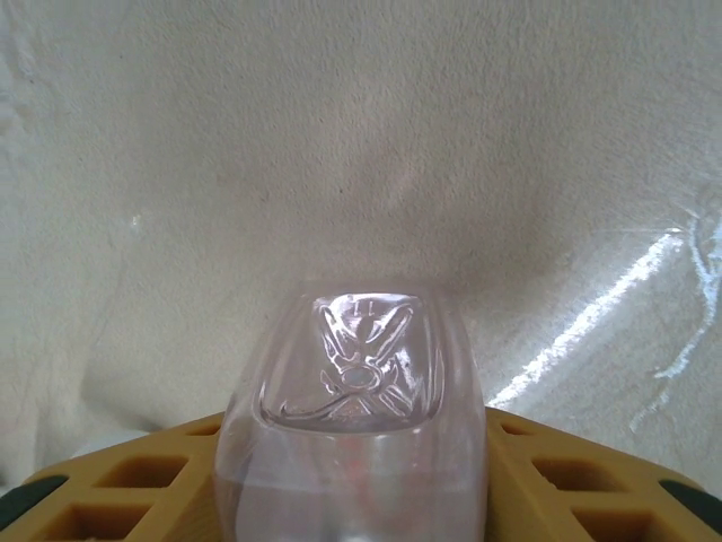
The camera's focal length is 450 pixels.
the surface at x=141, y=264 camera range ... 139 millimetres
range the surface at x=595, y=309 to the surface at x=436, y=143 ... 54 millimetres
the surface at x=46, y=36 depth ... 113 millimetres
